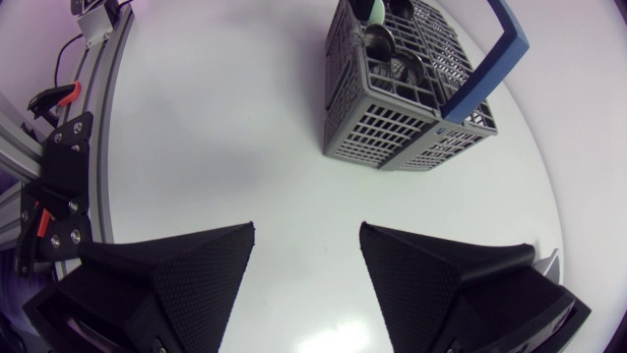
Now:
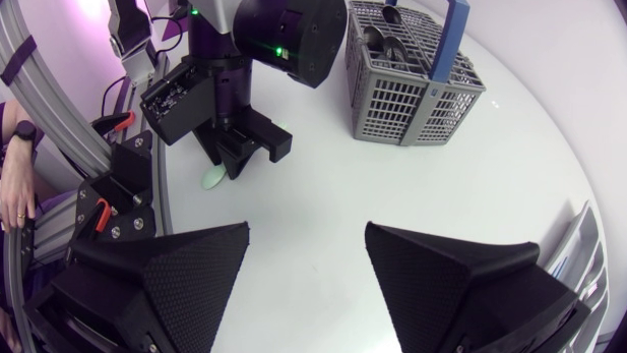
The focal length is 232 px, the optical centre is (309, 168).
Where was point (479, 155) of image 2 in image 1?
[460, 188]
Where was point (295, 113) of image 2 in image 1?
[260, 106]
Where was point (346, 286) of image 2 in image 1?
[292, 324]
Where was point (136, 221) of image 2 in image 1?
[73, 233]
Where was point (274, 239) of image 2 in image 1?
hidden
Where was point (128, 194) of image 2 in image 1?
[63, 200]
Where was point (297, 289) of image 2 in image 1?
[240, 321]
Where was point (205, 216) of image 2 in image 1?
[144, 226]
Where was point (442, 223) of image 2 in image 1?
hidden
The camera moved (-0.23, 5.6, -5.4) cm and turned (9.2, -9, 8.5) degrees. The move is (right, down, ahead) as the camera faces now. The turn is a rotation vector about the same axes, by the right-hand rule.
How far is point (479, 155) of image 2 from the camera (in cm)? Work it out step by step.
Same point in image 1: (460, 188)
Lens distortion: too large to triangulate
Depth ~ 29.4 cm
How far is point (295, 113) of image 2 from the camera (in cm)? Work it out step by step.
Same point in image 1: (260, 106)
Lens distortion: small
With the camera's turn undone = (260, 106) rotated by (-9.2, 9, -8.5) degrees = (292, 150)
Disparity in y = 150 - 113 = 37 px
Pixels from centre = 150 - 168 = -18 px
Depth = (focal length * move down - pixels from centre * move ahead) / disparity = (232 * 5.6 - (-18) * (-5.4)) / 37 = (1299.2 - 97.2) / 37 = 1202 / 37 = 32.5 cm
